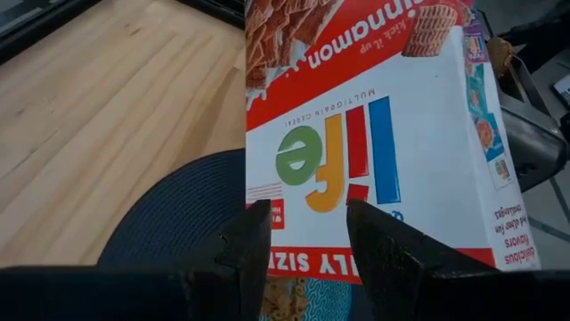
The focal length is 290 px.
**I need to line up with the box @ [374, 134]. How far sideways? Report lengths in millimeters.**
right 48 millimeters

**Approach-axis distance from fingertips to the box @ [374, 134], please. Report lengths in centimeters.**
9.1 centimeters

